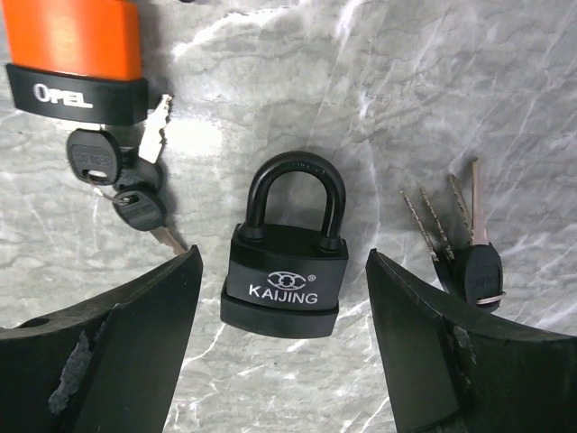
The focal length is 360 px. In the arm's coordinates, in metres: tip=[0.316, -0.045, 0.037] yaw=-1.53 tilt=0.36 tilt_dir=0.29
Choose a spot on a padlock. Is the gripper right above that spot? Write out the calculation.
Padlock: pixel (281, 289)
Spot straight below the gripper: (283, 254)
Gap right in the picture ≈ -0.001 m
Gap up in the picture ≈ -0.017 m
Picture right, in the arm's axes = (cos(yaw), sin(yaw)) = (cos(-1.53), sin(-1.53)) = (0.041, -0.999)
Picture up, in the arm's axes = (-sin(yaw), cos(yaw)) = (0.999, 0.041)
Move = gap right * picture right + gap up * picture up = -0.001 * (0.041, -0.999) + (-0.017) * (0.999, 0.041) = (-0.017, 0.000) m
Target = tip + move = (0.316, -0.045) + (-0.017, 0.000) = (0.299, -0.045) m
Length of the move = sqrt((-0.017)^2 + 0.000^2) = 0.017 m
Lined up (within 0.02 m)? 0.017 < 0.02, so yes
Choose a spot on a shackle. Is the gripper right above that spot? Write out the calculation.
Shackle: pixel (299, 161)
Spot straight below the gripper: (283, 254)
Gap right in the picture ≈ 0.006 m
Gap up in the picture ≈ 0.039 m
Picture right, in the arm's axes = (cos(yaw), sin(yaw)) = (cos(-1.53), sin(-1.53)) = (0.041, -0.999)
Picture up, in the arm's axes = (-sin(yaw), cos(yaw)) = (0.999, 0.041)
Move = gap right * picture right + gap up * picture up = 0.006 * (0.041, -0.999) + 0.039 * (0.999, 0.041) = (0.039, -0.004) m
Target = tip + move = (0.316, -0.045) + (0.039, -0.004) = (0.355, -0.049) m
Length of the move = sqrt(0.039^2 + (-0.004)^2) = 0.039 m
Lined up (within 0.02 m)? 0.039 >= 0.02, so no
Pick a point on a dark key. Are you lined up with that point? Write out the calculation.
Dark key: pixel (93, 151)
Spot straight below the gripper: (283, 254)
Gap right in the picture ≈ -0.077 m
Gap up in the picture ≈ 0.042 m
Picture right, in the arm's axes = (cos(yaw), sin(yaw)) = (cos(-1.53), sin(-1.53)) = (0.041, -0.999)
Picture up, in the arm's axes = (-sin(yaw), cos(yaw)) = (0.999, 0.041)
Move = gap right * picture right + gap up * picture up = -0.077 * (0.041, -0.999) + 0.042 * (0.999, 0.041) = (0.039, 0.079) m
Target = tip + move = (0.316, -0.045) + (0.039, 0.079) = (0.355, 0.034) m
Length of the move = sqrt(0.039^2 + 0.079^2) = 0.088 m
Lined up (within 0.02 m)? 0.088 >= 0.02, so no
